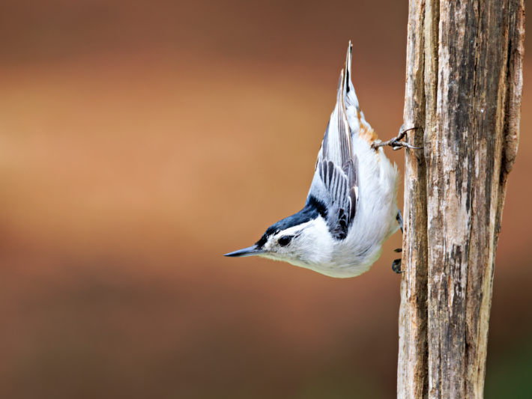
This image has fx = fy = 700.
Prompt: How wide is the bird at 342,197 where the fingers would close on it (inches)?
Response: ~1.8 inches

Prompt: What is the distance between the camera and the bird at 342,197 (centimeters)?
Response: ~34.0 centimeters

